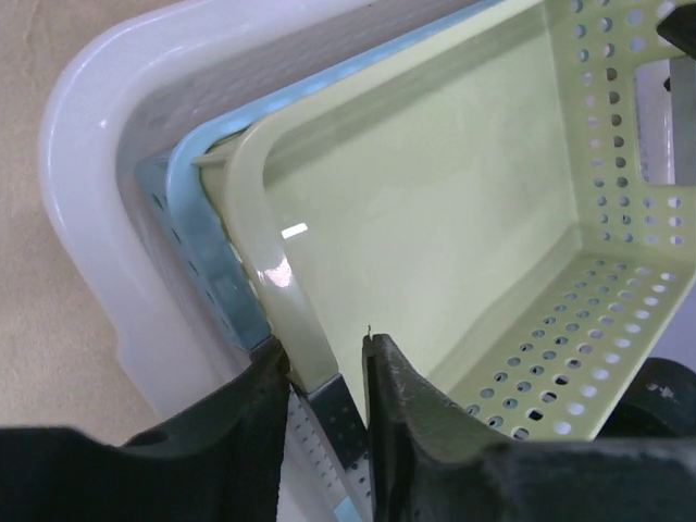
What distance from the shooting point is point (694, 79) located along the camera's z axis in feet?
0.83

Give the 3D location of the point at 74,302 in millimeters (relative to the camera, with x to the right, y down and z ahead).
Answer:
(-113, 17, 195)

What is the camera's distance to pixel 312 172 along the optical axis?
206 millimetres

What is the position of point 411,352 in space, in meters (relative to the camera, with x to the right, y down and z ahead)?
(0.036, 0.052, 0.264)

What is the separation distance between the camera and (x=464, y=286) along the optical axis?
0.936 ft

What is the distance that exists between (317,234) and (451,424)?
0.14m

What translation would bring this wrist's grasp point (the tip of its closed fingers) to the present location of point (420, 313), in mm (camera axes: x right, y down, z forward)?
(45, 3, 116)

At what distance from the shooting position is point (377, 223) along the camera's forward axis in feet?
0.77

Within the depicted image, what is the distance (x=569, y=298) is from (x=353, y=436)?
242 mm

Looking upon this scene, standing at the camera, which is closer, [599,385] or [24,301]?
[24,301]

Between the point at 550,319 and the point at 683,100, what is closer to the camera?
the point at 683,100

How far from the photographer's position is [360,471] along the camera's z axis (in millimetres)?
141

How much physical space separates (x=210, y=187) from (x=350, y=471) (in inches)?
3.59

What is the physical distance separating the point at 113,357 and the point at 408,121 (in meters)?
0.18

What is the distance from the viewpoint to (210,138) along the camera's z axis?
0.395 feet

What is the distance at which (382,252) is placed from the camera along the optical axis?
0.24 meters

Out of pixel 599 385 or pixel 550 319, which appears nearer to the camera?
pixel 599 385

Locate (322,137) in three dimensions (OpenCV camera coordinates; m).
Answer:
(-0.011, -0.054, 0.206)

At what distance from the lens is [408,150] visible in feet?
0.79

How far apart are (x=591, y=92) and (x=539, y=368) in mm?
181

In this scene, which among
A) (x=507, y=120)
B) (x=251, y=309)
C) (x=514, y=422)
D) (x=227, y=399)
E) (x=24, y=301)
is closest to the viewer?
(x=227, y=399)

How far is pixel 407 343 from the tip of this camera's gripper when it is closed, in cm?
11.9

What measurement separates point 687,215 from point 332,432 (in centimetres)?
28.2

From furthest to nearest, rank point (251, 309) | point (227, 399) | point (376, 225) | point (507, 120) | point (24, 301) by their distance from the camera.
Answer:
point (507, 120)
point (376, 225)
point (24, 301)
point (251, 309)
point (227, 399)

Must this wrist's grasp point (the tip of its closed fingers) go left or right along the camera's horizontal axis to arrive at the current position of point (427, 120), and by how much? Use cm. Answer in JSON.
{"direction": "right", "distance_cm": 4.6}

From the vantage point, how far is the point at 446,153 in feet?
0.84

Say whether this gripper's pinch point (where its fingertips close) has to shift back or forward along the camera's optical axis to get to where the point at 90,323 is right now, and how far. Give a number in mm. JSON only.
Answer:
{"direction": "forward", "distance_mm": 52}
